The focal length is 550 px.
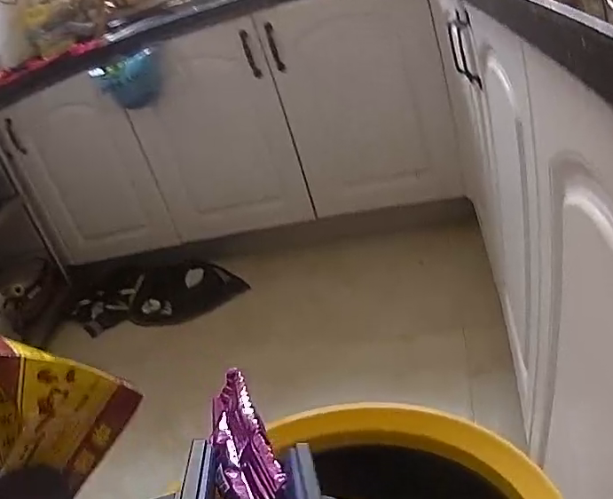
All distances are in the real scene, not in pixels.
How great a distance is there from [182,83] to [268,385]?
0.779m

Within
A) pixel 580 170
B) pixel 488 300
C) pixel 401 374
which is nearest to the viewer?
pixel 580 170

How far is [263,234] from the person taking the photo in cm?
157.0

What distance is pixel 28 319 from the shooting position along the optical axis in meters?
1.429

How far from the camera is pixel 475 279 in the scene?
1.264 metres

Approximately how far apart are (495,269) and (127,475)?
871mm

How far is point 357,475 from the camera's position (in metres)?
0.348

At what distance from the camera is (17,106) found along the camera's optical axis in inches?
55.02

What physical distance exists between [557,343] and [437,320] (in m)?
0.695

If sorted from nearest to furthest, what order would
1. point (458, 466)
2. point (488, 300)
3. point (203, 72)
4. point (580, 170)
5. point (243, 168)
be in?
point (458, 466)
point (580, 170)
point (488, 300)
point (203, 72)
point (243, 168)

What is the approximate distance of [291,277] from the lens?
1.481 meters

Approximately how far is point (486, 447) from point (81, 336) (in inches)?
56.00

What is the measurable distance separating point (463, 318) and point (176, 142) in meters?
0.857

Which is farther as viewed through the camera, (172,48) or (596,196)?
(172,48)

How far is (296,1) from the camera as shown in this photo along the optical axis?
1.193 m

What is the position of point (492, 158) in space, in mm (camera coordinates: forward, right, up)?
(842, 302, 152)

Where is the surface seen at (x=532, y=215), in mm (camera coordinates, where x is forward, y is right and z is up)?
(566, 250, 43)

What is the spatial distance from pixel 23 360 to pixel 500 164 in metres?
0.741

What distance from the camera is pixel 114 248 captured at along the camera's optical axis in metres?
1.641

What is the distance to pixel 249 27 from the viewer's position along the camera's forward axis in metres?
1.238

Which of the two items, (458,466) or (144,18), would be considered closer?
(458,466)

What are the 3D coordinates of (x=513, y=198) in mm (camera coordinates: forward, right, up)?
(701, 280, 75)

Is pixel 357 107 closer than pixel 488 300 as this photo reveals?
No
